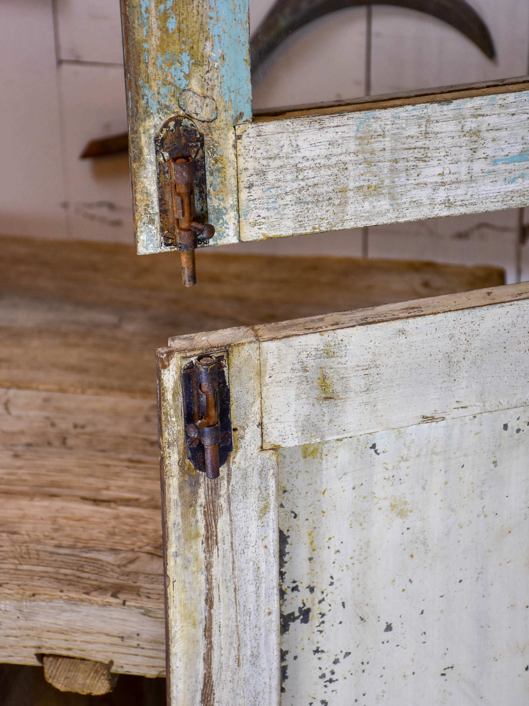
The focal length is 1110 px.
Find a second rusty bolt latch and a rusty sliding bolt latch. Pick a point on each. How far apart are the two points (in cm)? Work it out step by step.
Second rusty bolt latch: pixel (207, 414), depth ≈ 77.1 cm
Rusty sliding bolt latch: pixel (182, 190), depth ≈ 73.5 cm
Difference across the image ≈ 15.1 cm
Depth difference = 77.1 − 73.5 = 3.6 cm
Straight-line distance = √(difference across the image² + depth difference²) = √(15.1² + 3.6²) = 15.5 cm
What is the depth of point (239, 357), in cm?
77.6
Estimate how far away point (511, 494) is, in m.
0.905
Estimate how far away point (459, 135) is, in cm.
78.5
